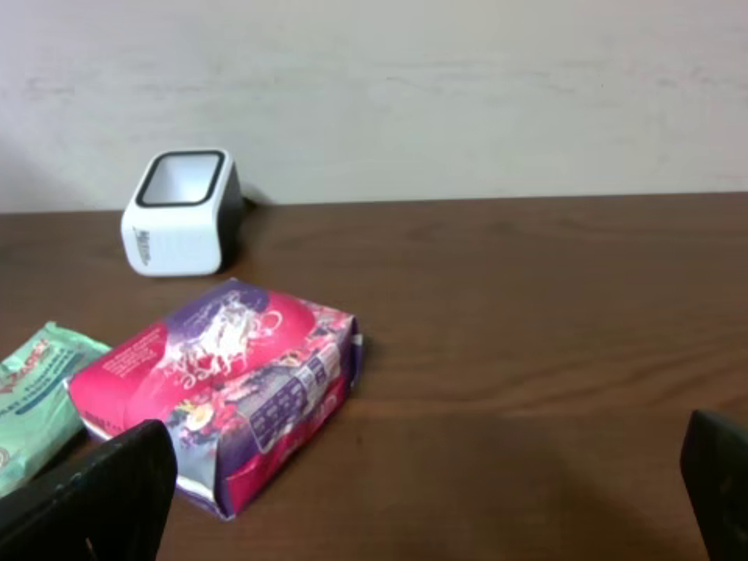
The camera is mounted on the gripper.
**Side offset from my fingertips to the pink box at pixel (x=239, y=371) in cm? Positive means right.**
-10.1

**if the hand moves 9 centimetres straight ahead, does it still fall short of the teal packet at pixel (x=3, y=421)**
Yes

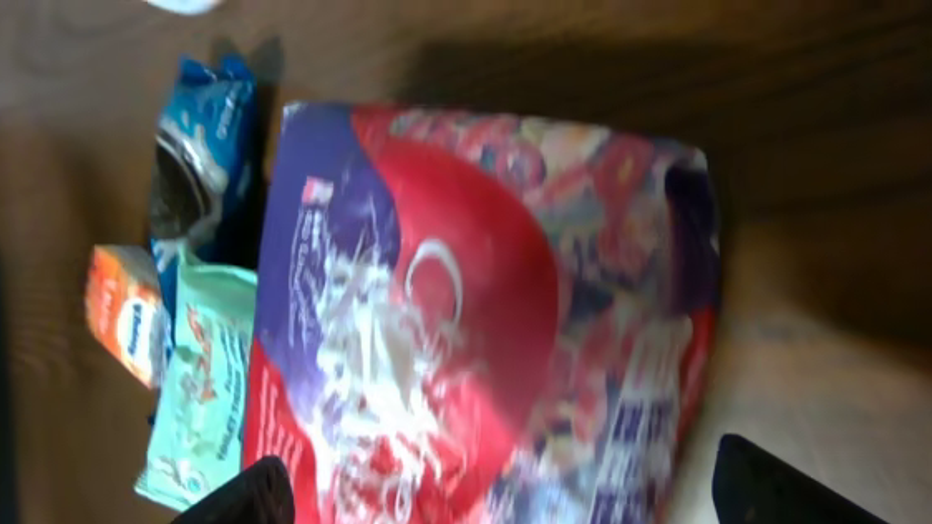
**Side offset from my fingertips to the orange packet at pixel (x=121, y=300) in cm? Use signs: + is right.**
-18.4

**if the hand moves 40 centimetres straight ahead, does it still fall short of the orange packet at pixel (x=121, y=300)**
No

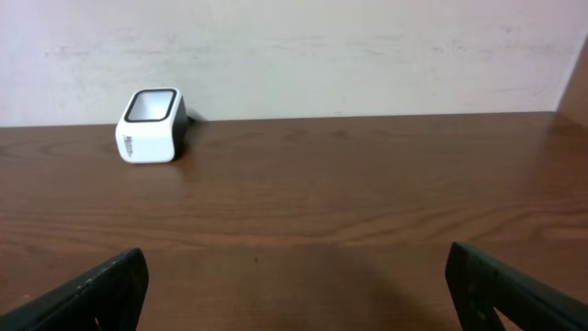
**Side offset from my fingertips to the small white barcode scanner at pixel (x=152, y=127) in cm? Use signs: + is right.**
-21.0

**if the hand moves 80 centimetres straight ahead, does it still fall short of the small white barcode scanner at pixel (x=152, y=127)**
No

